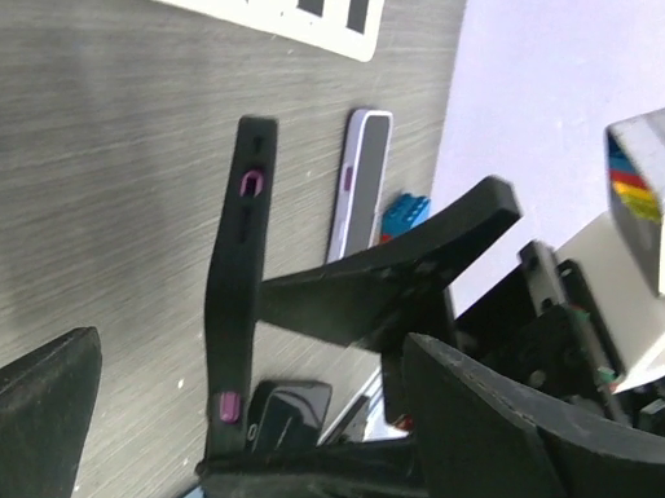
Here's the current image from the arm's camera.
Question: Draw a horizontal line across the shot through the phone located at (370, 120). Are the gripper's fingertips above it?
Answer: no

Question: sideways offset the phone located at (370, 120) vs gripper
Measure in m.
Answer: right 0.093 m

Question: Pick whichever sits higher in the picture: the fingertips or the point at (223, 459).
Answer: the fingertips

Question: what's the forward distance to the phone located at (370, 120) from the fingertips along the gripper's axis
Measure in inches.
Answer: 11.6 in

